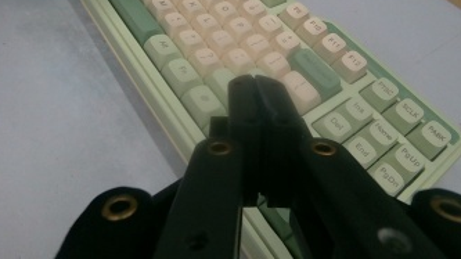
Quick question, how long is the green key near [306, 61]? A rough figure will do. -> 4 centimeters
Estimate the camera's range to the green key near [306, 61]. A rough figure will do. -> 20 centimeters
